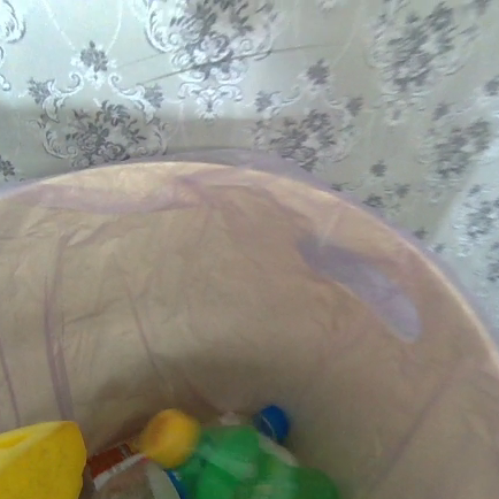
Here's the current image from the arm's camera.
- Which lateral side of the green bottle @ (x=261, y=488), as seen in the photo, are the fingertips on?
= right
- In camera-relative terms, what left/right, up/down and forward/back movement carries the green bottle @ (x=261, y=488) to the position of the bin @ (x=388, y=378)? Report lengths in m. Round it. Use signs: + is left and up and forward.
= [-0.08, 0.08, -0.05]
